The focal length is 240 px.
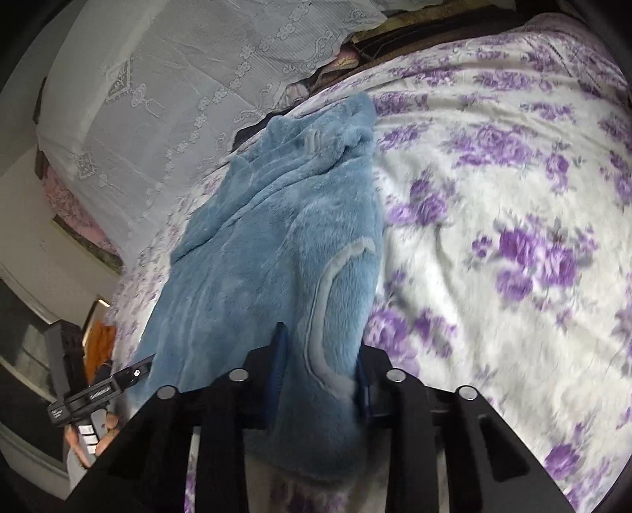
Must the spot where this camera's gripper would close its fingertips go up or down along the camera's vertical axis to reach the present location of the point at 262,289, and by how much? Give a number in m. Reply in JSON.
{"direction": "up", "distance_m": 0.021}

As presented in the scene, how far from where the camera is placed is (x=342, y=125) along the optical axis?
233mm

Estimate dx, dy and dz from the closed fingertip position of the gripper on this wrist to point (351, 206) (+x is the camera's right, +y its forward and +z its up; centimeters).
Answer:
(2.0, 1.5, 7.3)

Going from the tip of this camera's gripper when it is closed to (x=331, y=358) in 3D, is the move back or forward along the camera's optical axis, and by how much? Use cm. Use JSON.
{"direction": "back", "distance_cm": 3.5}

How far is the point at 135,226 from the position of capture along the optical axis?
863 mm

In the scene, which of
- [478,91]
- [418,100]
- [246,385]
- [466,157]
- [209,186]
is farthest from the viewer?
[209,186]

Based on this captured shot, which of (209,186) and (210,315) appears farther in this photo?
(209,186)

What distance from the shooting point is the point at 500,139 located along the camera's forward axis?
0.361 feet

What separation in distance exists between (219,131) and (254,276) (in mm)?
688

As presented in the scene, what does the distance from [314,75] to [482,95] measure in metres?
0.504

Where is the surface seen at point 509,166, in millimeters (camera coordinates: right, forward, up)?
(110, 97, 57)

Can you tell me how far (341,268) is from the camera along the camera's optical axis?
0.377 feet

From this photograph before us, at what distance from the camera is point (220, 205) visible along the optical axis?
33.3 cm

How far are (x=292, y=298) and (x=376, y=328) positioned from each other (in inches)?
2.00

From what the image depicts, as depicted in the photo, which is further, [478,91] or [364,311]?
[478,91]

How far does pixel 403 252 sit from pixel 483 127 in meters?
0.125

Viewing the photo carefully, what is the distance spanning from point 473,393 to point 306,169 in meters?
0.217

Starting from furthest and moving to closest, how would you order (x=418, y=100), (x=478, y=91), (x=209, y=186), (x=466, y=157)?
(x=209, y=186) → (x=418, y=100) → (x=478, y=91) → (x=466, y=157)

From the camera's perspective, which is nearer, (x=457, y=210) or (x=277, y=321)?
(x=457, y=210)

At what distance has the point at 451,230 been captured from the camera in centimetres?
10.4

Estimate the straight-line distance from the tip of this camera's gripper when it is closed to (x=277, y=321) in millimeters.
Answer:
24

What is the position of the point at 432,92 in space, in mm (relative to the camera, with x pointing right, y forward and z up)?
(127, 192, 191)

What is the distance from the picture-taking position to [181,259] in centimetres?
33.7

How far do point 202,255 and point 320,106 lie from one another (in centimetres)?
29.9

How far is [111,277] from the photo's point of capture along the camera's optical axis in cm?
137.3

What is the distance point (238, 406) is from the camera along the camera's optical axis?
0.208 ft

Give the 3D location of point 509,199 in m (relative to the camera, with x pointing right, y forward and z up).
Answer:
(0.096, 0.089, 0.033)
